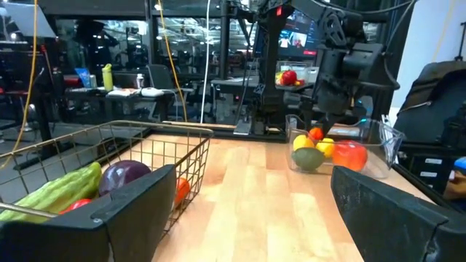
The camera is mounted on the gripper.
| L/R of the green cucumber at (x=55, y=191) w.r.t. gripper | Left |
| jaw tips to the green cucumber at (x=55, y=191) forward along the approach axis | 151 mm |
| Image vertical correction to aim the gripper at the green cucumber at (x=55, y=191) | Down |
